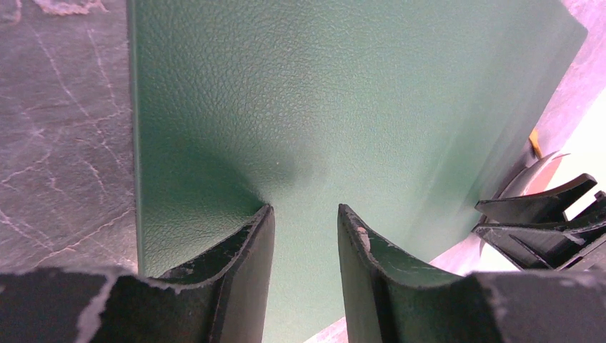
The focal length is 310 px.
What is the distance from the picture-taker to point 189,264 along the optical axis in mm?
81

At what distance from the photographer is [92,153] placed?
0.299ft

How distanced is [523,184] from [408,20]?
0.405 m

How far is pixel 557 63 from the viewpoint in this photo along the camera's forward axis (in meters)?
0.326

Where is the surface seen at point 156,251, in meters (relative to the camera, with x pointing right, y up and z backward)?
(-0.061, -0.032, -0.123)

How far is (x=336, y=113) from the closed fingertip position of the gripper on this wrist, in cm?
5.0

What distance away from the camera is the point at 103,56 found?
0.081m

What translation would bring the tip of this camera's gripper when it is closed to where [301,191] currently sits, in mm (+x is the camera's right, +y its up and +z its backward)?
(-2, 9, -14)

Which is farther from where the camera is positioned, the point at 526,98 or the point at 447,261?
the point at 447,261

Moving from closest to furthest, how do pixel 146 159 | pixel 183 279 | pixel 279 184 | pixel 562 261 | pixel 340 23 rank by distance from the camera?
1. pixel 183 279
2. pixel 146 159
3. pixel 340 23
4. pixel 279 184
5. pixel 562 261

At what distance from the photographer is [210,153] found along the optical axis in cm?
11.7

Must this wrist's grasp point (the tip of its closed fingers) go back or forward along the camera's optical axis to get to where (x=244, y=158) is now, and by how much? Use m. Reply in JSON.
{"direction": "back", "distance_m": 0.020}

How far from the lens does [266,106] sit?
0.123 m

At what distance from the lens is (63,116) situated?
82mm

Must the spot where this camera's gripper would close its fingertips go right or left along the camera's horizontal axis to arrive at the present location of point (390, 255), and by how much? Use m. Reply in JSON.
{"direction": "right", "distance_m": 0.025}

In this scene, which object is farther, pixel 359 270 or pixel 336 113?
pixel 336 113

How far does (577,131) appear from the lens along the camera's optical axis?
0.633 m

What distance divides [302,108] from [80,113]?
8.0cm

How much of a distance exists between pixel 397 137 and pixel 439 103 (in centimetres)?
4.3

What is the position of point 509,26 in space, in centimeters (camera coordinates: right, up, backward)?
(14.3, 10.4, -21.8)

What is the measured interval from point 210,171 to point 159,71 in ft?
0.139

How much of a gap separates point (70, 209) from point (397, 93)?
0.522 feet

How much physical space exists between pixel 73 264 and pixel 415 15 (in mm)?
178

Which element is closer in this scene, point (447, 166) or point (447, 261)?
point (447, 166)

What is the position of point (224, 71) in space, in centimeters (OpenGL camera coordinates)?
(-2.9, 3.4, -10.4)

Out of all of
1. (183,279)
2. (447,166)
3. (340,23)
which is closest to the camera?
(183,279)

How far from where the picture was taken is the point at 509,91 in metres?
0.280
